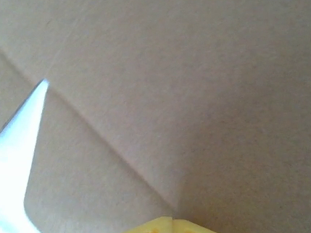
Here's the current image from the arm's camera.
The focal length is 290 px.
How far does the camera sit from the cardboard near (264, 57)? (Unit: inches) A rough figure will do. 3
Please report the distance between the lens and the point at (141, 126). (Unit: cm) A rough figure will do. 10
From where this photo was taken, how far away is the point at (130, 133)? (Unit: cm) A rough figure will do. 10
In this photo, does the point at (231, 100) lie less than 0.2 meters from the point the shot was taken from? yes
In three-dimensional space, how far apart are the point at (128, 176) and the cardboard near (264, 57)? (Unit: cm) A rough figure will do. 6
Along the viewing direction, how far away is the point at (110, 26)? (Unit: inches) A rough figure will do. 4
